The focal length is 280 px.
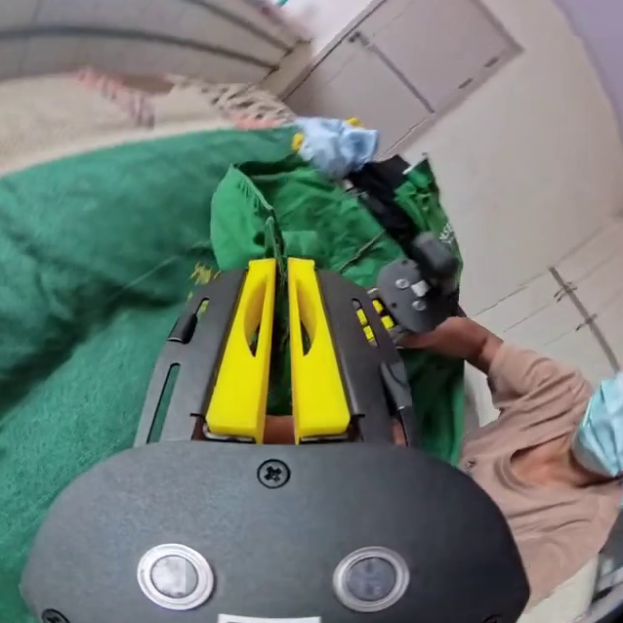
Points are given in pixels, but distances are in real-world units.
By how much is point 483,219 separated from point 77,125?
11.006ft

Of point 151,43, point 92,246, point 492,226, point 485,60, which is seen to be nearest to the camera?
point 92,246

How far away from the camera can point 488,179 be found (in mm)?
2342

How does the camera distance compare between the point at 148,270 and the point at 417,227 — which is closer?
the point at 148,270

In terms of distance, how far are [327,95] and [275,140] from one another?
211.6 cm

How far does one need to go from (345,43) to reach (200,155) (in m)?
2.600

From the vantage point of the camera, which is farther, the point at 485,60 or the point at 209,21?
the point at 485,60

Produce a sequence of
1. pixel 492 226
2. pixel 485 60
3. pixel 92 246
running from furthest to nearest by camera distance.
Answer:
pixel 492 226 → pixel 485 60 → pixel 92 246

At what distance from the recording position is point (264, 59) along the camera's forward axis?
5.708 feet

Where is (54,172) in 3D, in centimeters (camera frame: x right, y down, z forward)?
(-38.9, -19.4, 26.1)

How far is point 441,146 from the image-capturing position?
2.289 meters

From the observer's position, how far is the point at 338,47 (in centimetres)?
184.4

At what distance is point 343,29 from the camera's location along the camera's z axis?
5.576 feet

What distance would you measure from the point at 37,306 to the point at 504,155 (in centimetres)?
337.7

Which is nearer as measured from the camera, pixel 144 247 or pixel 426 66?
pixel 144 247

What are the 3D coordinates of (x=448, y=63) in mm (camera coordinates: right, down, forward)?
(1399, -2232, 1733)

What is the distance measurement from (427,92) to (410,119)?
333 mm

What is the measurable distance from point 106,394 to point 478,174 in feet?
10.639

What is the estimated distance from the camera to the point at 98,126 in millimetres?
352

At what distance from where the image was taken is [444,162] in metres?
2.380

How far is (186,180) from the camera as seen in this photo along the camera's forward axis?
0.452 m

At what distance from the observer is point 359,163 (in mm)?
909

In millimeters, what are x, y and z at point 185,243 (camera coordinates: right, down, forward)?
(-207, -107, 410)
